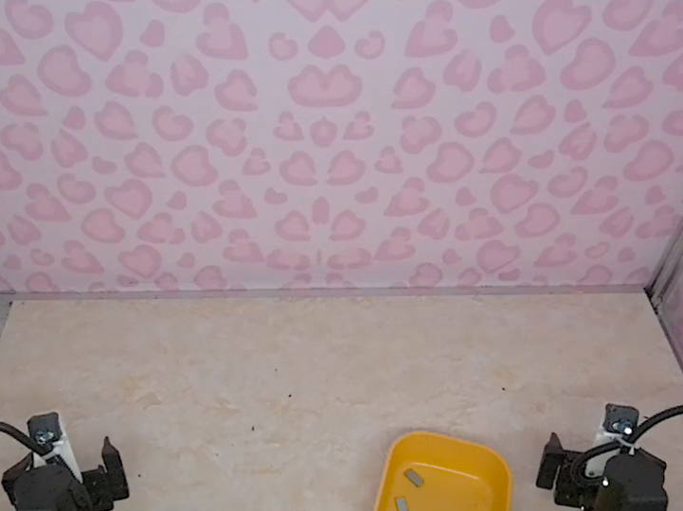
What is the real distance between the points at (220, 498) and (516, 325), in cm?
58.0
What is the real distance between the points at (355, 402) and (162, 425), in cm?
29.6
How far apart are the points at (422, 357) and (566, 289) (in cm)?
31.8
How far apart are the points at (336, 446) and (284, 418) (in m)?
0.092
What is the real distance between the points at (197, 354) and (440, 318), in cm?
41.6
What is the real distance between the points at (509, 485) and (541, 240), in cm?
47.3
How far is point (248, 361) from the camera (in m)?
1.145
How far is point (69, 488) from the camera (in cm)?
72.7
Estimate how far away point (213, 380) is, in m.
1.122
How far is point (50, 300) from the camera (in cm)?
124.0
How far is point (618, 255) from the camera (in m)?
1.223
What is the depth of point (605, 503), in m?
0.748
